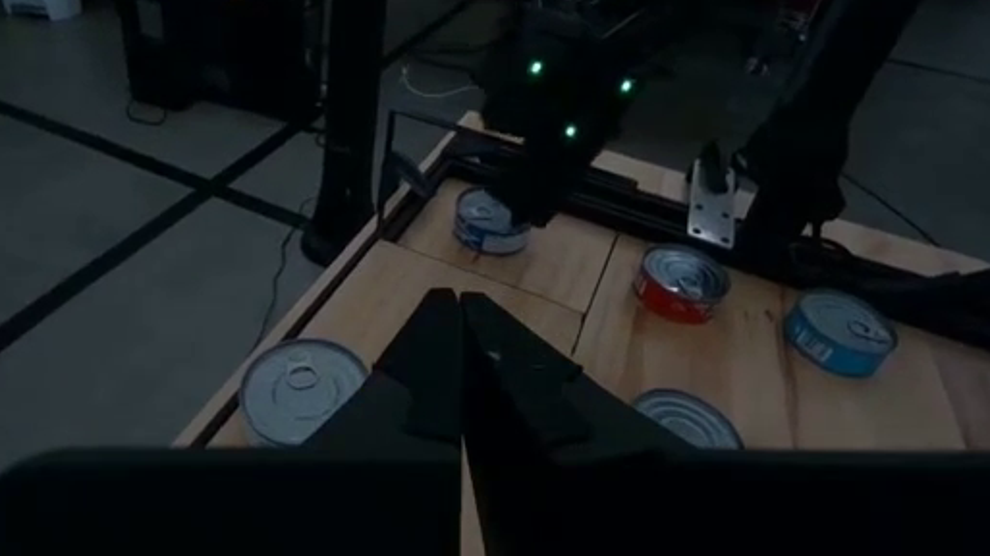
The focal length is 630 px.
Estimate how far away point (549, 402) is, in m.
0.067
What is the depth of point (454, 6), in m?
4.018
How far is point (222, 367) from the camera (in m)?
1.548
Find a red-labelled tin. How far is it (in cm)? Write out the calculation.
Position in the image: (682, 277)
Endpoints: (642, 265), (716, 302)
Size in pixels = sqrt((716 - 642)^2 + (302 - 265)^2) = 83 px
True size ≈ 7.6 cm
Depth = focal length * true size / size in pixels = 630 * 7.6 / 83 = 57.7 cm
